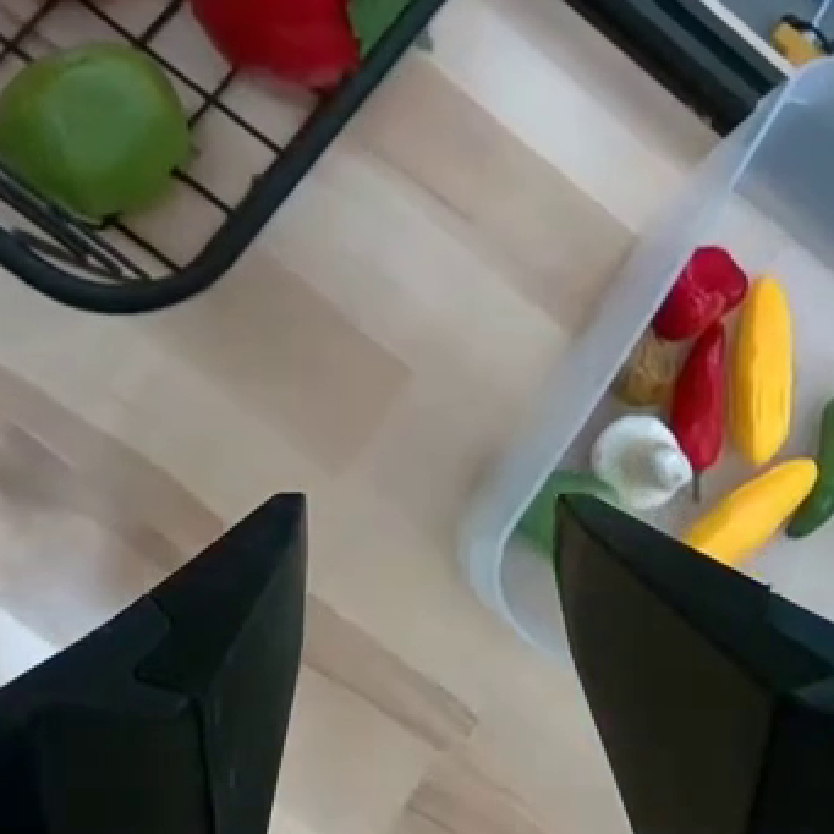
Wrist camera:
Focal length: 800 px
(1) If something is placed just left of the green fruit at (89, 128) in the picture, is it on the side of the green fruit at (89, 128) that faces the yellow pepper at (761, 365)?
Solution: No.
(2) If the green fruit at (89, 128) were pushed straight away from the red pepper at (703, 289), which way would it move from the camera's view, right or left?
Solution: Left.
